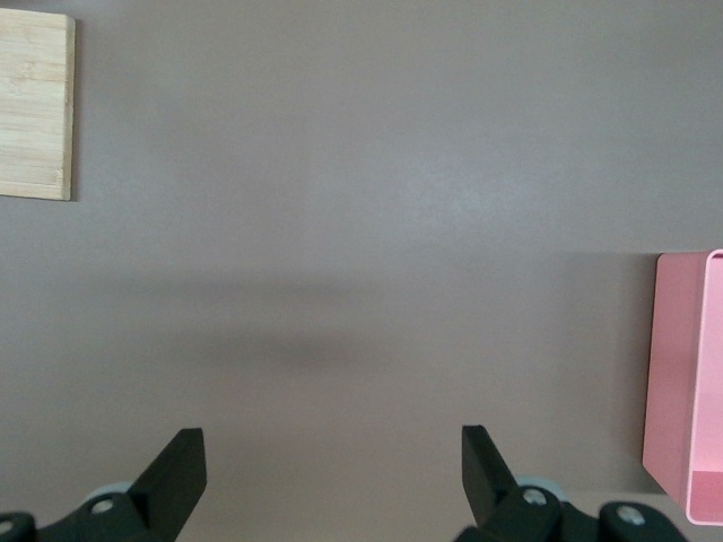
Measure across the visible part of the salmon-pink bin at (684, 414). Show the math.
Real size ≈ 30.1 cm
Edges: (682, 253), (682, 507)
Size in the image = 507 - 253 = 254 px
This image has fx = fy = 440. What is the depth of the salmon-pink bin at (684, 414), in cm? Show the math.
Distance = focal length · real size / size in the image = 440 · 30.1 / 254 = 52.1 cm
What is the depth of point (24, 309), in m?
0.611
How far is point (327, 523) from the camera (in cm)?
62.5
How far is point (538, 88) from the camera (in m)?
0.562
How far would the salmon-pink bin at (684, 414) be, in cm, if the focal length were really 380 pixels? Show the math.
Distance = focal length · real size / size in the image = 380 · 30.1 / 254 = 45.0 cm
